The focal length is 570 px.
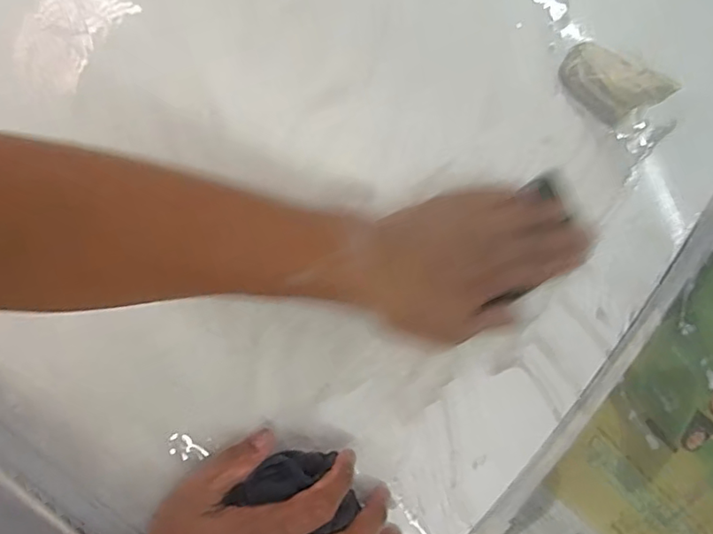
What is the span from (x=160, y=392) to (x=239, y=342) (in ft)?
0.212

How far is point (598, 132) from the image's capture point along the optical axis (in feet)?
1.524

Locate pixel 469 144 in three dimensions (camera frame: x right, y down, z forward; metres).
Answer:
(0.089, -0.096, 0.448)

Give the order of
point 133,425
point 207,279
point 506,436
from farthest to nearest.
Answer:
point 506,436 → point 133,425 → point 207,279

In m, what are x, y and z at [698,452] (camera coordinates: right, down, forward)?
(0.293, 0.159, 0.488)

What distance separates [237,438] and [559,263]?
0.273m

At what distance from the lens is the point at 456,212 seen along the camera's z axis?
1.330 feet

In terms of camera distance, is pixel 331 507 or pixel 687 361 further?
pixel 687 361

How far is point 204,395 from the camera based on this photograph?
0.405 meters

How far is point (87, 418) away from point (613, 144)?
45.2cm

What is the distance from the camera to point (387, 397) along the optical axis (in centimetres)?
42.0

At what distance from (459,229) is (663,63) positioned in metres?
0.259

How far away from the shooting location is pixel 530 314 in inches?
17.34

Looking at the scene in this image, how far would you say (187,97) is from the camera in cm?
41.8

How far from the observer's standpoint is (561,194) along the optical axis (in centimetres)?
44.5

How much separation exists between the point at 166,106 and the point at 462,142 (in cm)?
22.4

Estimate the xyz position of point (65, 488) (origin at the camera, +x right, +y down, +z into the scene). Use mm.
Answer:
(-200, 152, 392)

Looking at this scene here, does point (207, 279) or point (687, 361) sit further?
point (687, 361)

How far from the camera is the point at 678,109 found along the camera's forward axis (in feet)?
1.604

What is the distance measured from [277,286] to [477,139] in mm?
214

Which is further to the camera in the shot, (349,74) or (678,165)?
(678,165)

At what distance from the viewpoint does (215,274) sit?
1.046ft

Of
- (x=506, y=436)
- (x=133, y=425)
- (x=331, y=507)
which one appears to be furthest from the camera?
(x=506, y=436)
